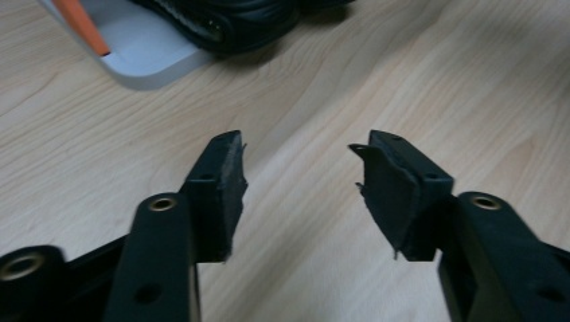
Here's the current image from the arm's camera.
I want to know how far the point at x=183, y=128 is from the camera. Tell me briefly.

Close to 0.166 meters.

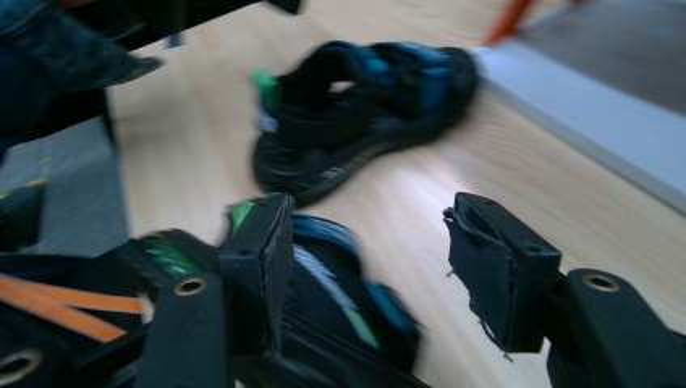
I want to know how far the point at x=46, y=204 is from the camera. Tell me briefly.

Close to 1.291 meters.

